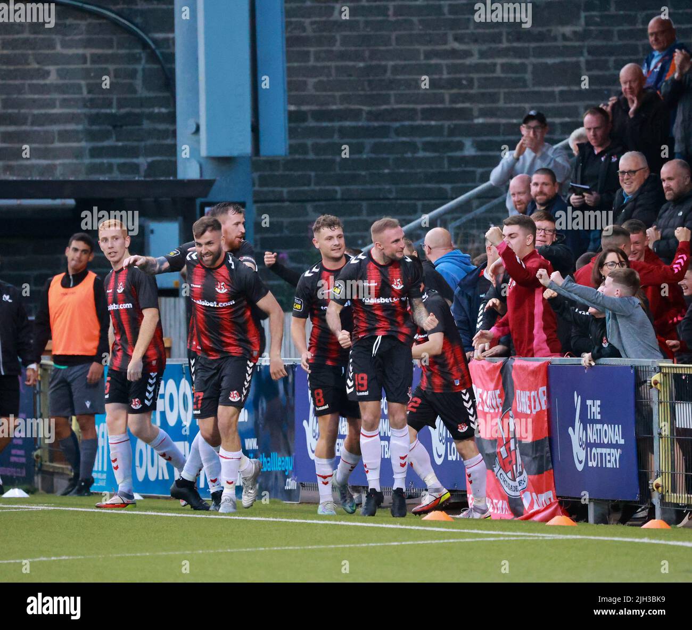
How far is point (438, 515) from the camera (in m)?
9.109
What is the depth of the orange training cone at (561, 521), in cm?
878.5
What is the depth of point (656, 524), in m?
8.398
